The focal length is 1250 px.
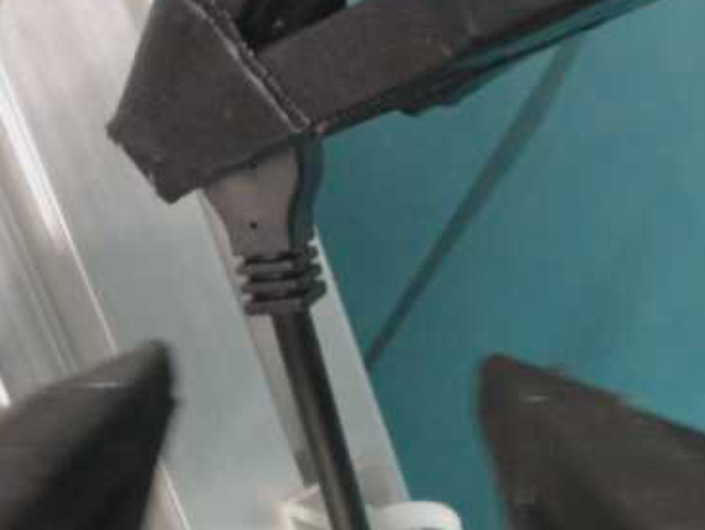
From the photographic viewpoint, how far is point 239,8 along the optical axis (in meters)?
0.14

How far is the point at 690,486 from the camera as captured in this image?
0.10 meters

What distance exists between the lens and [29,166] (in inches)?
7.32

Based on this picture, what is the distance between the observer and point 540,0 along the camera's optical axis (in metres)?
0.13

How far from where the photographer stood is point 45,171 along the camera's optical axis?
18.7cm

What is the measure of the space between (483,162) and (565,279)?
0.03 metres

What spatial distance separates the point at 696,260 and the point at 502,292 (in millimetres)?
57

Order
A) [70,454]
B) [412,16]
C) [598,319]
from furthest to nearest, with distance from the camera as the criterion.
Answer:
1. [598,319]
2. [412,16]
3. [70,454]

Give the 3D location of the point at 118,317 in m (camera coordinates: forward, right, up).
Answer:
(0.194, -0.037, -0.008)

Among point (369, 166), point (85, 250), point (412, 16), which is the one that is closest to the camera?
point (412, 16)

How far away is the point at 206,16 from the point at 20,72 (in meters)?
0.05

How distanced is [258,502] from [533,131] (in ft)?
0.35

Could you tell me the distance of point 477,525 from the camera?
26.4 cm

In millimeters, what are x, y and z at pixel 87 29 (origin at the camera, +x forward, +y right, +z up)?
(190, -40, 35)

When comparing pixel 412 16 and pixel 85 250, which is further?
pixel 85 250

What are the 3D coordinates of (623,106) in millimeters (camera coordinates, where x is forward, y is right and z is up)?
(281, 60, 35)

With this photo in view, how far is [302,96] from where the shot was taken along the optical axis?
0.14 meters

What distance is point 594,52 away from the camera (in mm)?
276

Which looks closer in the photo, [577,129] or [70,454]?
[70,454]

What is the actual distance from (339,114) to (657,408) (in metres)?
0.17

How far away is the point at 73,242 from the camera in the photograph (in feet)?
0.62

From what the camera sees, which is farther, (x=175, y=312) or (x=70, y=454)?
(x=175, y=312)

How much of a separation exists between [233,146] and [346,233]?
9.7 cm
